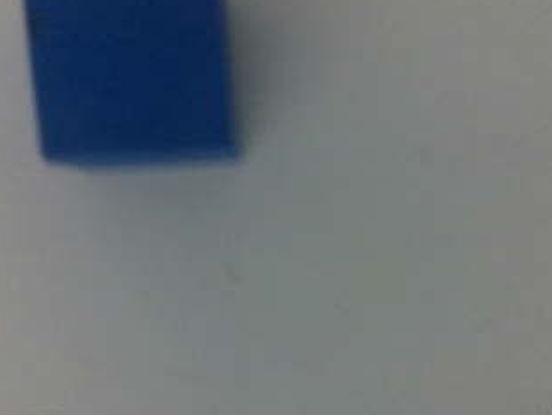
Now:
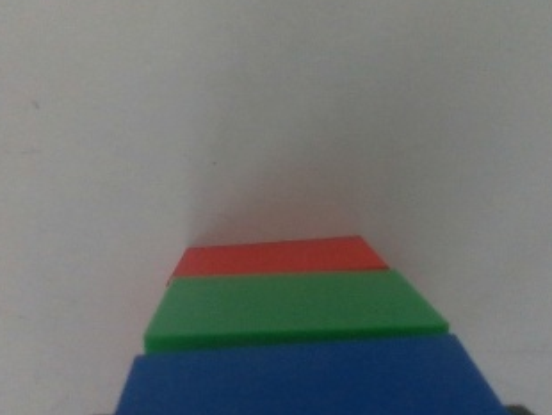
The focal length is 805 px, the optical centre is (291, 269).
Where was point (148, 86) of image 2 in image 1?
out of view
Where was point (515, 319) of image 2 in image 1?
out of view
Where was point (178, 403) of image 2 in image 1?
moved
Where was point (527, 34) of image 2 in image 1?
out of view
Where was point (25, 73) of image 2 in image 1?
out of view
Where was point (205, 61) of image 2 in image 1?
out of view
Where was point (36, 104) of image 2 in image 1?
out of view
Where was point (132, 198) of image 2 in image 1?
out of view
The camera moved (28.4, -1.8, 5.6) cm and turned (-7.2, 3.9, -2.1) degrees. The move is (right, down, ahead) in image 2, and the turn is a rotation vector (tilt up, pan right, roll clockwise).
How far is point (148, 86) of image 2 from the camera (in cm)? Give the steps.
Same point in image 1: out of view, so can't triangulate
Depth ≈ 21.7 cm
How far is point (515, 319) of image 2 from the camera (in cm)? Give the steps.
Same point in image 1: out of view, so can't triangulate
Depth ≈ 23.7 cm
